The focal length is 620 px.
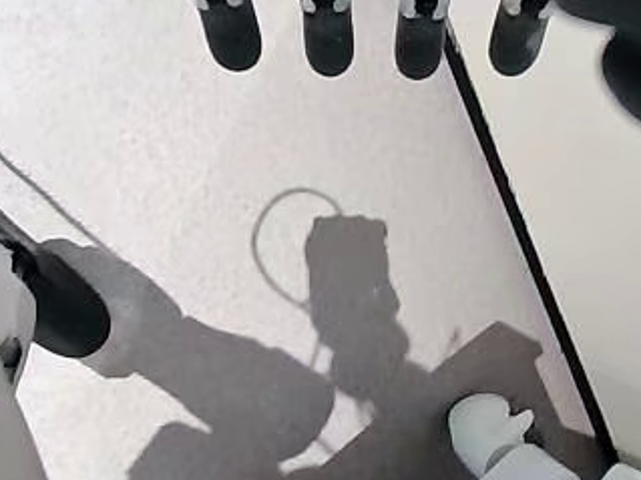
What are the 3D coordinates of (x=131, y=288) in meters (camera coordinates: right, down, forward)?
(-0.200, 0.051, 0.675)

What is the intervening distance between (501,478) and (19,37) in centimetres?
69.5

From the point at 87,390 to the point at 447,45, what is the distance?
0.587 m

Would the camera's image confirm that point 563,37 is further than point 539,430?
No

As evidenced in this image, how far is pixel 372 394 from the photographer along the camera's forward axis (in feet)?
2.570

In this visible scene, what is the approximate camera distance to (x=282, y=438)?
2.446 feet

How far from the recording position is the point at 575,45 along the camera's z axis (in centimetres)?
60.4

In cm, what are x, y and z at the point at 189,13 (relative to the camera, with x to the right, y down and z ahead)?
(-13.5, -23.9, 66.3)

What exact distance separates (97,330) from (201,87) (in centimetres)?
27.7

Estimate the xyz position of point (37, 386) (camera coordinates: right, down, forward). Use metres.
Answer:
(-0.290, 0.151, 0.664)

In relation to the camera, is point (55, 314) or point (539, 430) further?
point (539, 430)

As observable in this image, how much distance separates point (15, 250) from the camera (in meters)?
0.592

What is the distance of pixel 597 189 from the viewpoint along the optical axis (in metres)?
0.667

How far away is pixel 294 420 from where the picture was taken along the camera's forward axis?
2.460 feet

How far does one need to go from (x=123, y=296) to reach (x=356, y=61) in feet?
1.250

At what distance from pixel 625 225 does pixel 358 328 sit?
0.333 meters

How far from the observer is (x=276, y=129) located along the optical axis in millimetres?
713

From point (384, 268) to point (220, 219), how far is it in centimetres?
21.6

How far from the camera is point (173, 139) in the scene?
0.672 metres

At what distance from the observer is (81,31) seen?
63.2 centimetres
